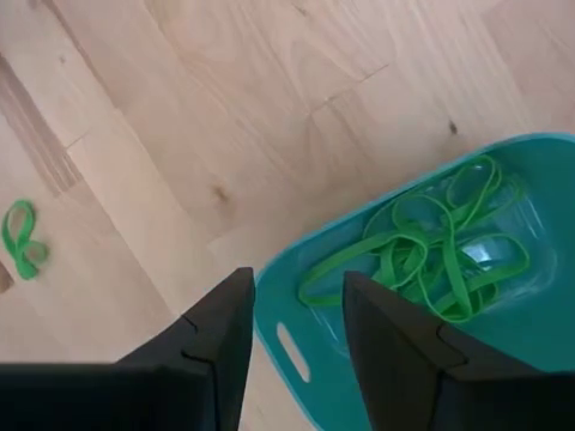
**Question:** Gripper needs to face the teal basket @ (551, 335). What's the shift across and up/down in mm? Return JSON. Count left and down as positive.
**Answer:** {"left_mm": -124, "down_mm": 59}

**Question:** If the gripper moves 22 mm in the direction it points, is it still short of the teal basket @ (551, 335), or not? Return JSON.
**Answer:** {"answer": true}

